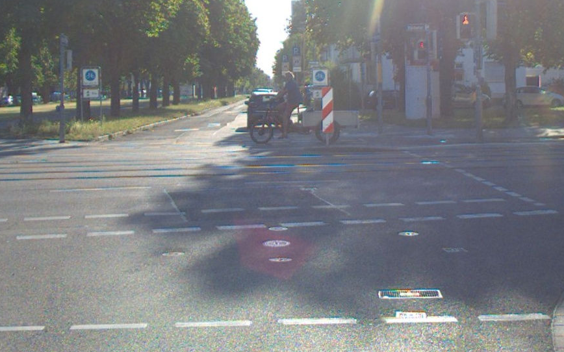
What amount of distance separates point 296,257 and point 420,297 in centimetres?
209

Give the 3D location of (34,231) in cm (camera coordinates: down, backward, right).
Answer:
(57, -1161, -269)

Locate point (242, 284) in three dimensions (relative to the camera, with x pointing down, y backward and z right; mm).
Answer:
(835, -8637, -317)

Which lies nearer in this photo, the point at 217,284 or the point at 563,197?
the point at 217,284

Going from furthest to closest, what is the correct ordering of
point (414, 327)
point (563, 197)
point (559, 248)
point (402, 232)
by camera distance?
point (563, 197) > point (402, 232) > point (559, 248) > point (414, 327)

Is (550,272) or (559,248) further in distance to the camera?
(559,248)

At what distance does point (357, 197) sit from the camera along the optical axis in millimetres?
14161

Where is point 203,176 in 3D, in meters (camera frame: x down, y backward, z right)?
(0.00, -17.47, -1.30)

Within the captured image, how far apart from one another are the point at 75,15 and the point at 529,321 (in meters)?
36.4

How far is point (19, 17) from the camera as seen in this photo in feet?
118

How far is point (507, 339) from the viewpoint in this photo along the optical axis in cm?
657

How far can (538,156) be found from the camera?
20059 mm

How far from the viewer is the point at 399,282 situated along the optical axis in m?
8.51

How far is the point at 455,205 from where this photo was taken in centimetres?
1310

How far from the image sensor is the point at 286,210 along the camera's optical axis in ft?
42.7

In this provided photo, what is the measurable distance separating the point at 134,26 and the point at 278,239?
50504 mm

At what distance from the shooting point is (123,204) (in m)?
14.0

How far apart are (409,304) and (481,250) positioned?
244cm

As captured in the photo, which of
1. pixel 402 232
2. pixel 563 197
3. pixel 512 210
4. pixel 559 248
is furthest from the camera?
pixel 563 197

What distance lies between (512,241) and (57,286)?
4.48 m

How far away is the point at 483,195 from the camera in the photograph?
14.1 meters

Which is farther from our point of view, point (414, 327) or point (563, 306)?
point (563, 306)

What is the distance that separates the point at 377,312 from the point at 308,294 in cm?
85
